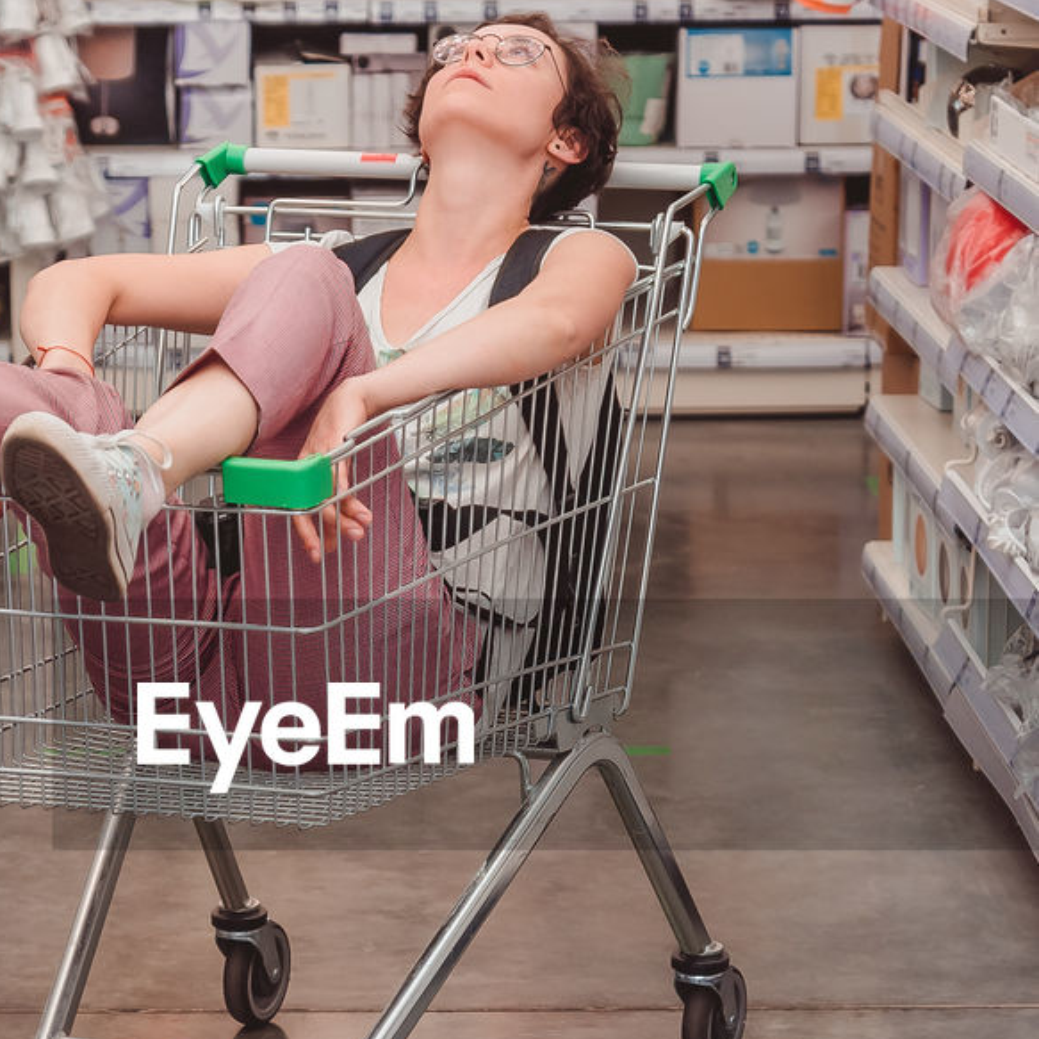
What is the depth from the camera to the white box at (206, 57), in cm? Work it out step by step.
Opposite edges: (171, 53), (250, 53)
True span across the view ≈ 20.5 cm
Span in pixels = 250 − 171 = 79 px
Focal length ≈ 2810 px
Depth = focal length × true span ÷ span in pixels = 2810 × 20.5 ÷ 79 = 729.2 cm
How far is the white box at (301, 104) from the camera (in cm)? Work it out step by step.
Opposite edges: (254, 104), (350, 104)
True span across the view ≈ 24.8 cm
Span in pixels = 350 − 254 = 96 px
Depth = focal length × true span ÷ span in pixels = 2810 × 24.8 ÷ 96 = 725.9 cm
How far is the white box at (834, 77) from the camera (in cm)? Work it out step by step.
Opposite edges: (839, 23), (839, 144)
True span across the view ≈ 31.4 cm
Span in pixels = 144 − 23 = 121 px
Depth = focal length × true span ÷ span in pixels = 2810 × 31.4 ÷ 121 = 729.2 cm
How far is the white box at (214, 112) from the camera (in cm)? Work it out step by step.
Opposite edges: (175, 116), (253, 116)
True span across the view ≈ 20.5 cm
Span in pixels = 253 − 175 = 78 px
Depth = focal length × true span ÷ span in pixels = 2810 × 20.5 ÷ 78 = 738.5 cm
